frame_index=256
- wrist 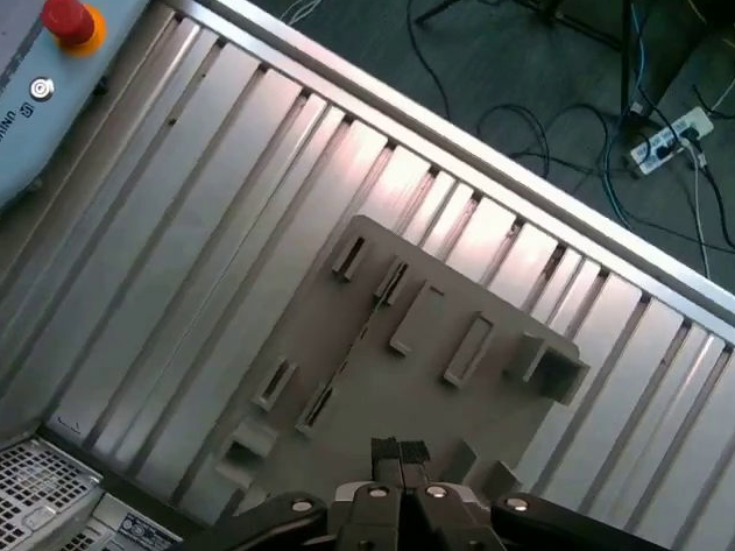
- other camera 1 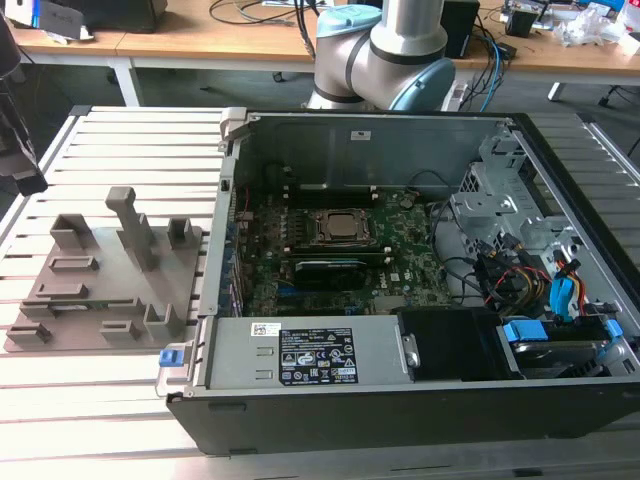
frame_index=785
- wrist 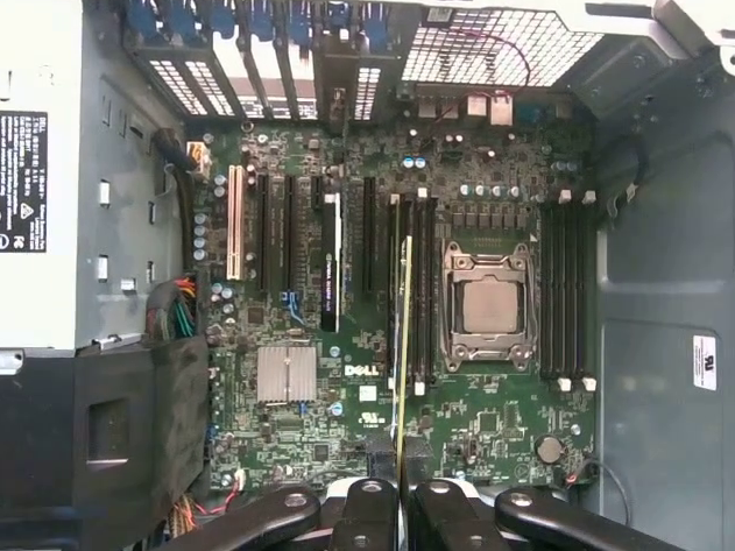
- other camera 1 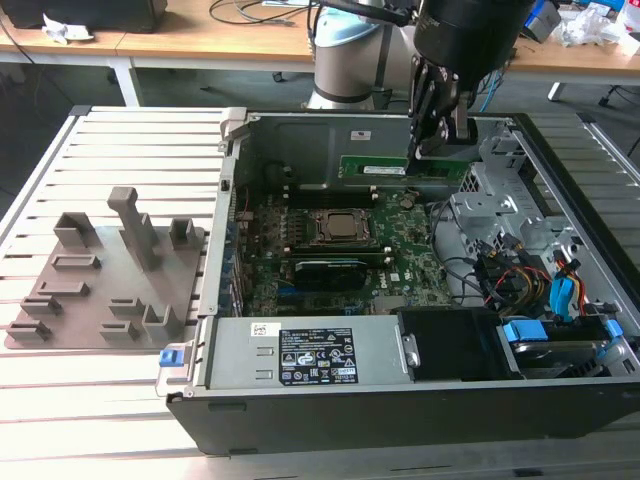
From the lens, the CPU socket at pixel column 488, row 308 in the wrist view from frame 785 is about 36.3cm away.
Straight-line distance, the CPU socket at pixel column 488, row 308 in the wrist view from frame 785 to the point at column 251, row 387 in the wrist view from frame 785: 19.5cm.
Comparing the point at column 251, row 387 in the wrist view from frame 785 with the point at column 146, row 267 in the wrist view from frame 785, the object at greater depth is the point at column 251, row 387 in the wrist view from frame 785.
